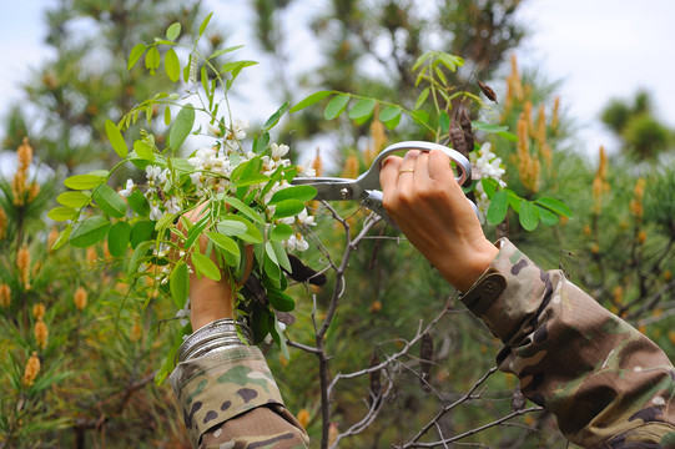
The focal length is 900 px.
Q: 0.12 metres wide hole, the metal pruning shears seen at [372, 178] pass or not
True or false?
A: True.
Q: Compare the brown seed pod seen at [426, 359] with the shear handle seen at [414, 145] and say which is bigger.
A: The shear handle.
Q: What's your best estimate of how long the silver bangle bracelet seen at [215, 338] is? (Unit: meters) Round it.
A: 0.07 metres.
Q: Set the gripper width for the shear handle seen at [414, 145]: how wide is it? (Unit: meters) Round it.
A: 0.06 metres.
